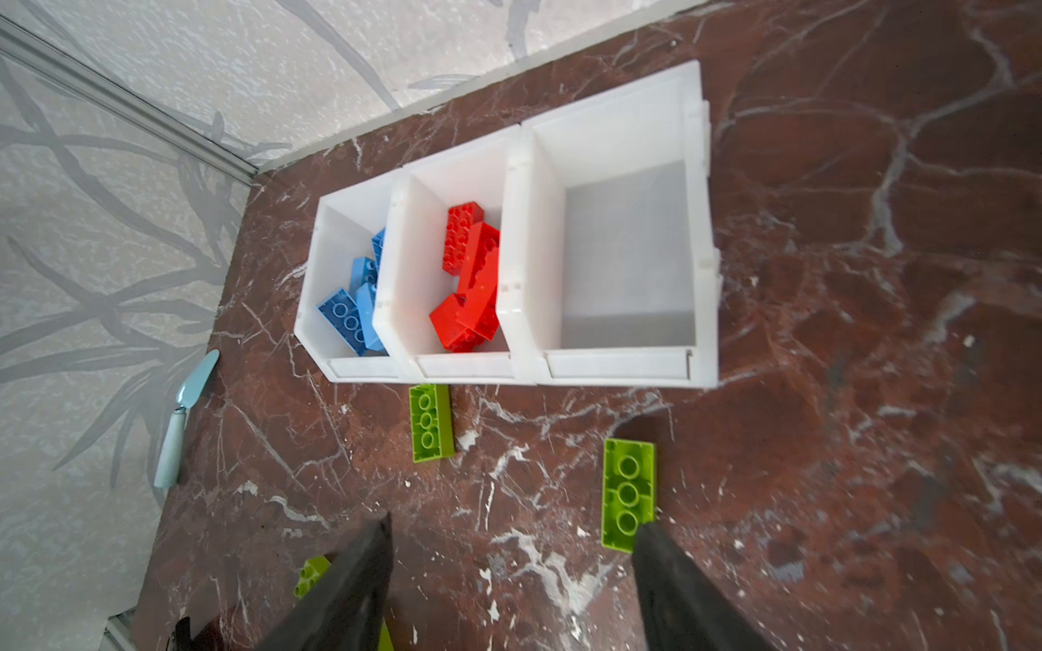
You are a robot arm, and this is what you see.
[request] Which direction on screen, down or up, brings the green brick @ <627, 507> to the red lego @ <464, 213>?
[reply] up
[request] Looking at this image, is the green brick @ <627, 507> narrow enough for a gripper whose fingers open to 68 millimetres?
[reply] Yes.
[request] is the green brick @ <627, 507> left or right of the red lego @ <464, 213> in this picture?
[reply] right
